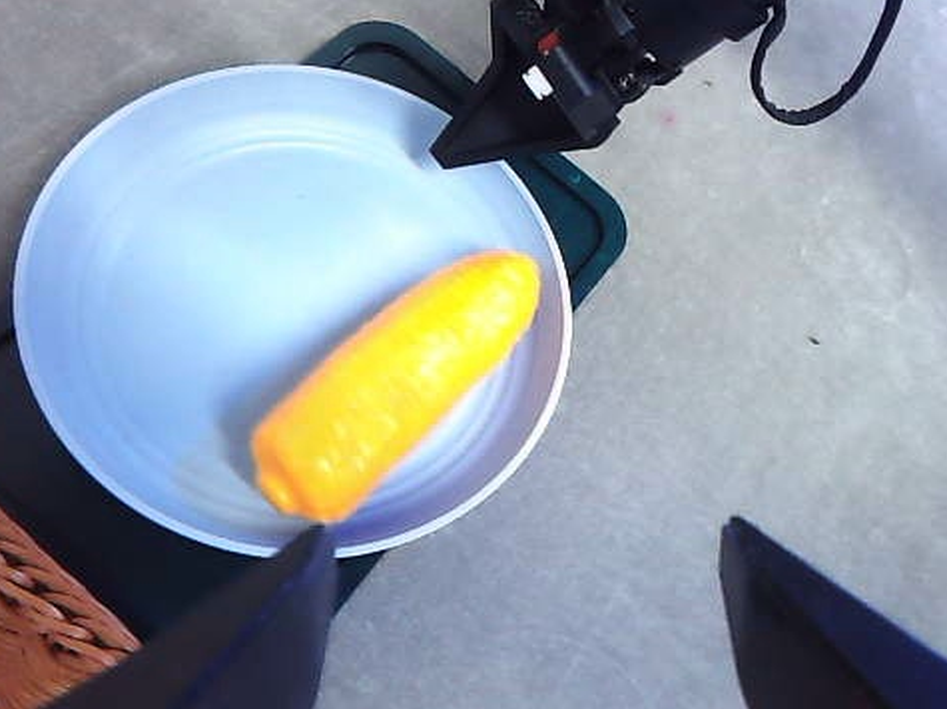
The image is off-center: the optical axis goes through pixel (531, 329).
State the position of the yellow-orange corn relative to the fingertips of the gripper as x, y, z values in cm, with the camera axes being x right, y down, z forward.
-5.2, -1.0, 20.2
